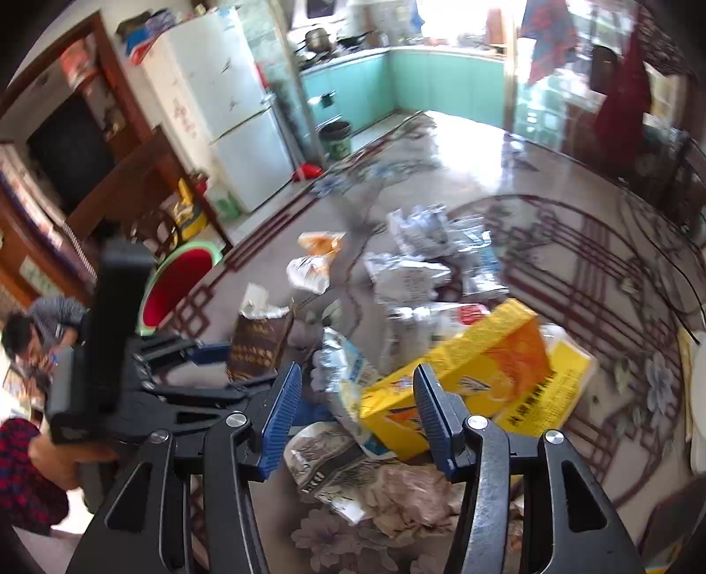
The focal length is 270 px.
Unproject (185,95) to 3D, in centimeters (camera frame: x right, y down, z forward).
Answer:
(-94.2, -114.5, 98.5)

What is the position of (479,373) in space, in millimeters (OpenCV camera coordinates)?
(73, 43, 140)

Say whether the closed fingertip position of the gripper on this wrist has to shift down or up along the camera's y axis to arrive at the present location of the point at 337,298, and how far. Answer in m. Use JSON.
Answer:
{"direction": "up", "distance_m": 0.036}

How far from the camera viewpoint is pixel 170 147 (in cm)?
54.7

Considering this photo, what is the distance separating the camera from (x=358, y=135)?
218.0 centimetres

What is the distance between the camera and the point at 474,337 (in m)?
0.150

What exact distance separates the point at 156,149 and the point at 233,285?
0.582 meters

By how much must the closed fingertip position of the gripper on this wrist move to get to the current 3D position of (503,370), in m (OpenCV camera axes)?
(0.088, 0.006, 0.010)

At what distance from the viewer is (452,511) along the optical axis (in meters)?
0.124

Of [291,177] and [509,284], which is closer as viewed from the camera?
[509,284]

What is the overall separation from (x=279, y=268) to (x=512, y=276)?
281 millimetres

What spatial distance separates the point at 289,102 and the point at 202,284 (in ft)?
5.579

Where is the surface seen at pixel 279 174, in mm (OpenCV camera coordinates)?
(-533, -904, 1787)

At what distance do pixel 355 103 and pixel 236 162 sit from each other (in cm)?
124.5

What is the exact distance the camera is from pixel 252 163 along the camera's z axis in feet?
5.157

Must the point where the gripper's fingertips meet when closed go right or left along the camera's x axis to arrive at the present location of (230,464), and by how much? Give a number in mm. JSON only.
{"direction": "left", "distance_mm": 33}

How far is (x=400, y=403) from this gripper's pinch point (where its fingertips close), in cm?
3.9

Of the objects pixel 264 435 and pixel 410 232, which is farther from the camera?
pixel 410 232

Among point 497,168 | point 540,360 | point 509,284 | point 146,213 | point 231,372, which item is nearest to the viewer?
point 540,360

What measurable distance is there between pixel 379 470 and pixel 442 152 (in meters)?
0.494

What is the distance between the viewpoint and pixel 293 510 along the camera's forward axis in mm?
179

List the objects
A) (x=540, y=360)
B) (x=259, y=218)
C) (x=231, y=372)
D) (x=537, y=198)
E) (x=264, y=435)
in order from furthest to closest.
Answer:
(x=259, y=218) → (x=537, y=198) → (x=231, y=372) → (x=540, y=360) → (x=264, y=435)

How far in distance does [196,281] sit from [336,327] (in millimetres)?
537

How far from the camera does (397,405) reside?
0.480 ft

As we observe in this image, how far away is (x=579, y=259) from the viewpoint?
0.844ft

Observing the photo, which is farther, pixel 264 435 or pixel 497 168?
pixel 497 168

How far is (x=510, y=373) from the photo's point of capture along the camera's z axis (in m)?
0.140
